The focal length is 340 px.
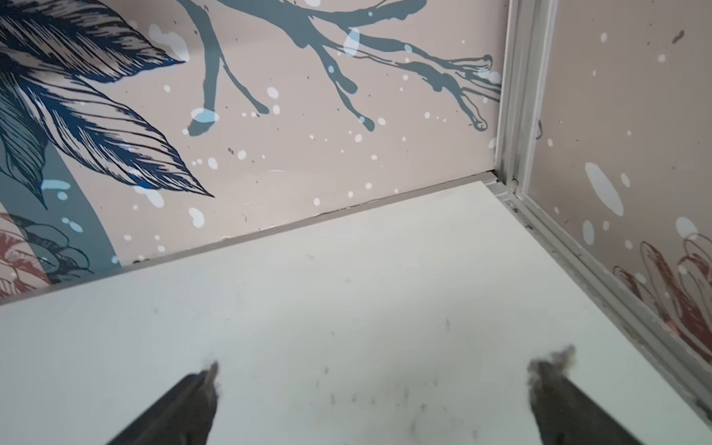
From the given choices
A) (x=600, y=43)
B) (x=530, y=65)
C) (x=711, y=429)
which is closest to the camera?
(x=711, y=429)

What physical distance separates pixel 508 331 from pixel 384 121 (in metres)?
0.302

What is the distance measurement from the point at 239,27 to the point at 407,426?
0.410 metres

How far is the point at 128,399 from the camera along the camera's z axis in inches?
12.39

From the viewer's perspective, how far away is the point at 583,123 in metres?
0.397

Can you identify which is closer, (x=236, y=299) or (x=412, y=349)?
(x=412, y=349)

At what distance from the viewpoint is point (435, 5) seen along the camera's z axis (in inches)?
16.42

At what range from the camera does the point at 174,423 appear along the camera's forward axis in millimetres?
85

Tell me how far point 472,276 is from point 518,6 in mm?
322

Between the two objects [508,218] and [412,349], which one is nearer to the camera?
[412,349]

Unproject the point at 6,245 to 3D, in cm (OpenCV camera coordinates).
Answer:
(-43.9, 2.5, 45.1)

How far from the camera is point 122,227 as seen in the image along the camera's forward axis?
1.554ft

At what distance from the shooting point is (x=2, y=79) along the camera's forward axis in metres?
0.363

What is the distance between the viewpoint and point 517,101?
470mm

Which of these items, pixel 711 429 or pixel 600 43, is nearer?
pixel 711 429

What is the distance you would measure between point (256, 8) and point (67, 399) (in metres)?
0.400

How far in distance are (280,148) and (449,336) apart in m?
0.309

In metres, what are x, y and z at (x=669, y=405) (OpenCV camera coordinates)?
(0.237, 0.128, 0.258)

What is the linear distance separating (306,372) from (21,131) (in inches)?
15.92

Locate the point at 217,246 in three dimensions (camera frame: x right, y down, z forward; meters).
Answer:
(-0.181, 0.027, 0.459)

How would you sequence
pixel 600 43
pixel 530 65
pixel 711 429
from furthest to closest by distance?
pixel 530 65 > pixel 600 43 > pixel 711 429

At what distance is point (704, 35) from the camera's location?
0.256m

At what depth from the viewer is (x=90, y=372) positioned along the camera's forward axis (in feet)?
1.112
